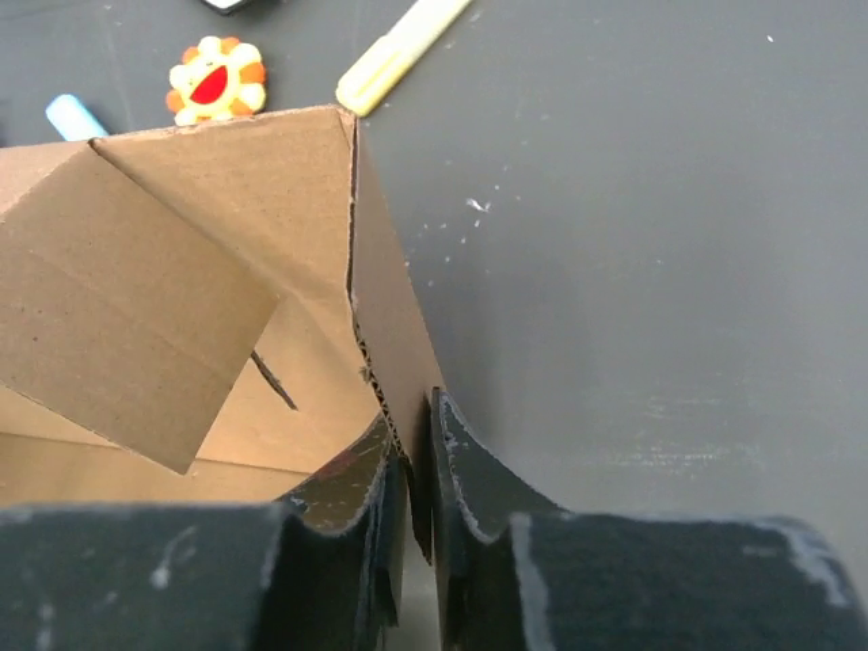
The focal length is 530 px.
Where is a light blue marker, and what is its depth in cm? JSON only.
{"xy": [68, 114], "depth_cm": 34.8}
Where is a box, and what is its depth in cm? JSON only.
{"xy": [212, 324], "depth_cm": 14.5}
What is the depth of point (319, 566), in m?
0.036
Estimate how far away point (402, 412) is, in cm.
11.6
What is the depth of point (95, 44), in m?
0.383
